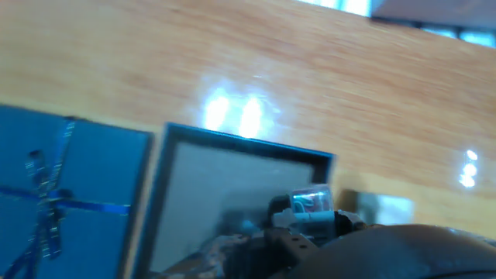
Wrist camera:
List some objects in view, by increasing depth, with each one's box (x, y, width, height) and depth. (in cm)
- open gift box: [0, 106, 151, 173]; 32.2 cm
- open gift box: [134, 124, 201, 154]; 35.8 cm

